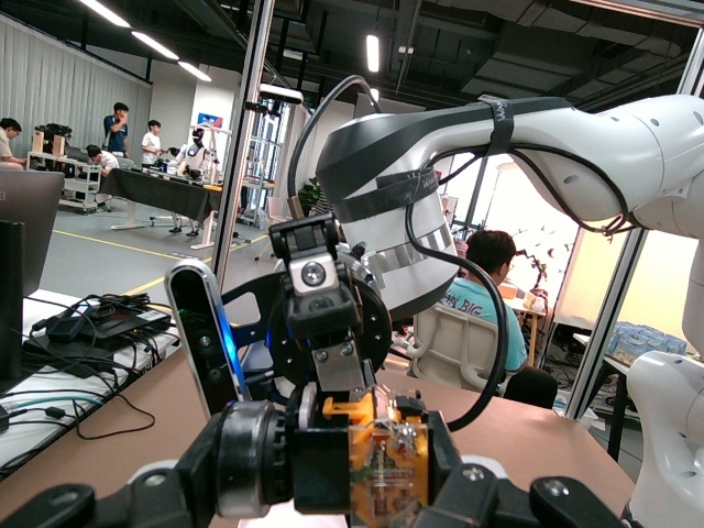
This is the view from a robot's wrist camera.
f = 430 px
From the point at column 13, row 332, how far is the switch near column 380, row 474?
104.8 centimetres.
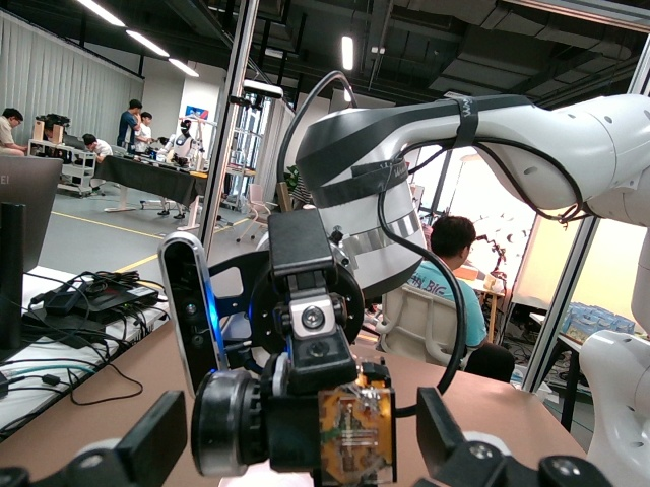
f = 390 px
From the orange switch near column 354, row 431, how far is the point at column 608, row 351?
77.0 centimetres.
